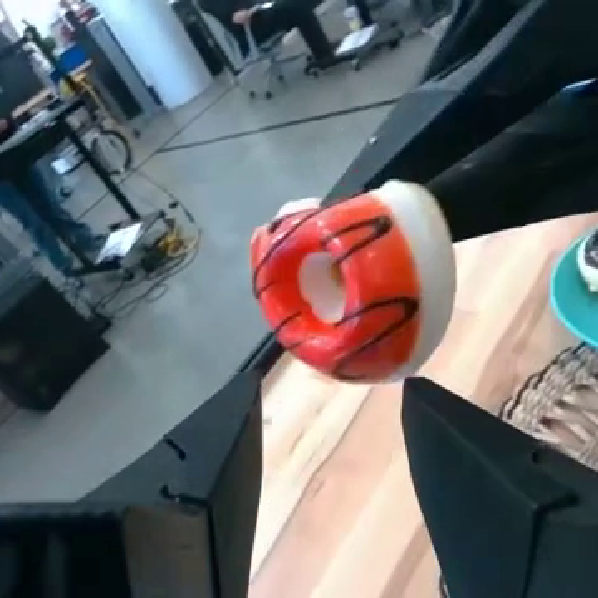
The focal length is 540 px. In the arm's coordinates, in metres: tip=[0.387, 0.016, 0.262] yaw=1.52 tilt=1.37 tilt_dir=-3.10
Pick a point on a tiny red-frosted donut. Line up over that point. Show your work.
Tiny red-frosted donut: at (354, 286)
Where the gripper would land: (340, 397)
Offset right in the image ≈ 0.011 m
Offset up in the image ≈ -0.001 m
Image right, in the arm's axes = (cos(yaw), sin(yaw)) = (cos(1.52), sin(1.52)) = (0.051, 0.999)
Image up, in the arm's axes = (-sin(yaw), cos(yaw)) = (-0.999, 0.051)
Move = offset right · image right + offset up · image up = 0.011 · (0.051, 0.999) + (-0.001) · (-0.999, 0.051) = (0.002, 0.011) m
Goal = tip + move = (0.387, 0.016) + (0.002, 0.011) = (0.389, 0.027) m
Length of the move = √(0.002² + 0.011²) = 0.011 m
Lined up before the move (within 0.02 m)? 0.011 < 0.02, so yes
